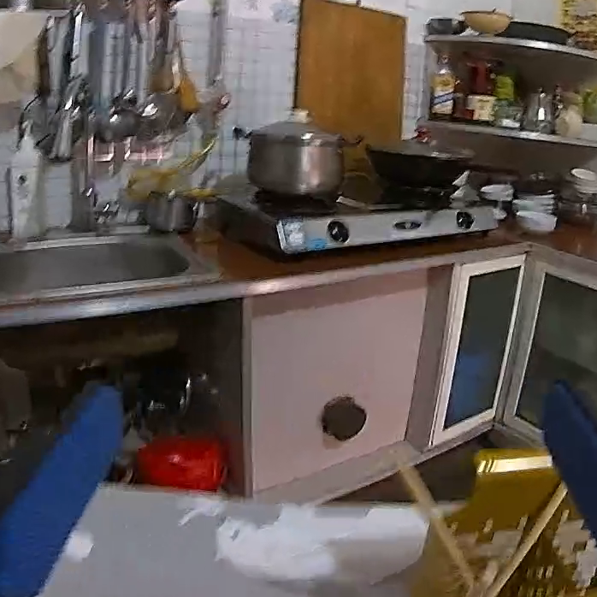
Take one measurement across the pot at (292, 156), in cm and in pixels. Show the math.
Physical size ≈ 29.3 cm
Opposite edges: (234, 129), (343, 175)
Apparent size = sqrt((343 - 234)^2 + (175 - 129)^2) = 118 px
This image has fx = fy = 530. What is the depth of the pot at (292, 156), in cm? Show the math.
Depth = focal length * physical size / apparent size = 530 * 29.3 / 118 = 131.6 cm
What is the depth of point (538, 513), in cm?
26.5
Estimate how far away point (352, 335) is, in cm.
126.0
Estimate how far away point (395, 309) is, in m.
1.322
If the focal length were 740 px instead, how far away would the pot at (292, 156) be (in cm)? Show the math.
Depth = focal length * physical size / apparent size = 740 * 29.3 / 118 = 183.7 cm
